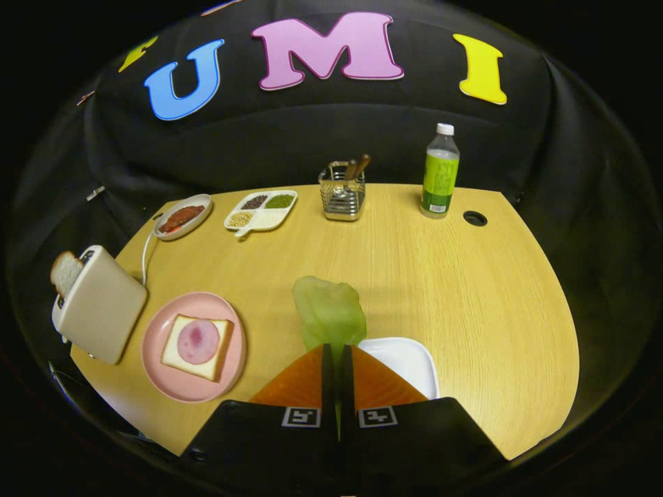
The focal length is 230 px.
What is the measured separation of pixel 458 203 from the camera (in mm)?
469

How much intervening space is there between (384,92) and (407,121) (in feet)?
0.361

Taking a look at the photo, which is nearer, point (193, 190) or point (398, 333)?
point (398, 333)

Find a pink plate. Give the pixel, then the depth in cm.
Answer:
(158,345), 25.3 cm

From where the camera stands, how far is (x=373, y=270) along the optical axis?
0.352 metres

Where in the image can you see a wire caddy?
(342, 197)

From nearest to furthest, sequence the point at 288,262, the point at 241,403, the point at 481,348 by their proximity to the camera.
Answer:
the point at 241,403 < the point at 481,348 < the point at 288,262

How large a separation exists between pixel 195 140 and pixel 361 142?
523mm

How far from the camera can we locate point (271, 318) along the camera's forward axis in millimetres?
303

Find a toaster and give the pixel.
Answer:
[103,307]

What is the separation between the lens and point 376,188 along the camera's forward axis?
0.559m

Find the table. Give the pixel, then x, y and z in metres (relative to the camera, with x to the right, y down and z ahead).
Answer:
(445, 275), at (0.178, 0.048, 0.321)

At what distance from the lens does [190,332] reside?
0.261m

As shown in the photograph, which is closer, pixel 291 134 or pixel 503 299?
pixel 503 299

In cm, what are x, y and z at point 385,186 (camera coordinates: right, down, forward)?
(14.1, -18.9, 56.2)

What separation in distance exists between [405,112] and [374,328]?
56.9 centimetres

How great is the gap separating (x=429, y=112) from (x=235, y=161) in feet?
1.911

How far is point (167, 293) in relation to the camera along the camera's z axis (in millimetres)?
360

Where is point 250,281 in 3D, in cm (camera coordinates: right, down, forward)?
(-13.8, 6.3, 36.5)

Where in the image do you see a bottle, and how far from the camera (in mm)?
[440, 172], 346 mm

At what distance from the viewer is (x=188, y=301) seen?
0.312 metres

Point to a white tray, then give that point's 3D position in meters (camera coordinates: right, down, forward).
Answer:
(409, 362), at (0.091, 0.154, 0.224)

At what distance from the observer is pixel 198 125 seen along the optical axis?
0.511 m
